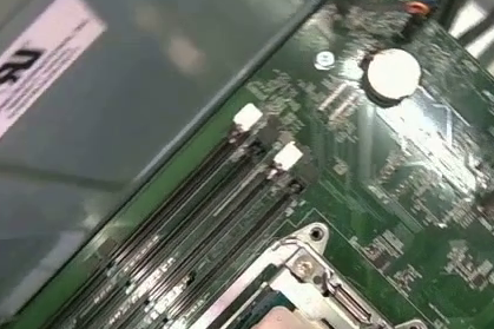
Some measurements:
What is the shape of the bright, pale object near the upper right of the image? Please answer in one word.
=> Round
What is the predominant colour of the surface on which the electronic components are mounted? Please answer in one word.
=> Green
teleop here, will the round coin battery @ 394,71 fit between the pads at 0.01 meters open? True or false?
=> False
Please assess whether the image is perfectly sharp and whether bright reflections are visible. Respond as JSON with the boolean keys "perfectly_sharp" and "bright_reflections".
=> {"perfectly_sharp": false, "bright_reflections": true}
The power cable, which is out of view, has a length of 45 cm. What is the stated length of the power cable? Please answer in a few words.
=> 45 cm
